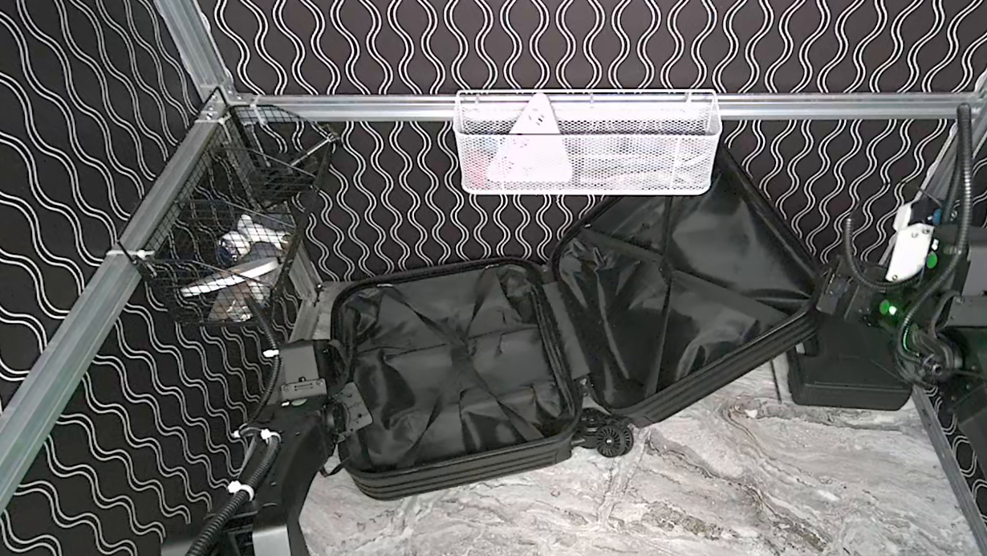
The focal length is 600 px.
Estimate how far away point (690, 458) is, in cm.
98.5
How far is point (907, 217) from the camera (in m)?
0.648
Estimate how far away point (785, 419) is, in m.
1.034
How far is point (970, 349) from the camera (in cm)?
49.8
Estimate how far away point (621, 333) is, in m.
1.062
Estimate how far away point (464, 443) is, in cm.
97.3
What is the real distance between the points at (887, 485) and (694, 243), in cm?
49.9
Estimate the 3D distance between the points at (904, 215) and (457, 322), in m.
0.770
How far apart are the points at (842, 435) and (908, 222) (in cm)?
47.2
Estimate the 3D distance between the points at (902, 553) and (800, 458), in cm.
19.3
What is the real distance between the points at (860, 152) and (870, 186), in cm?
8.0
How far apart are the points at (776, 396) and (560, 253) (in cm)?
46.8
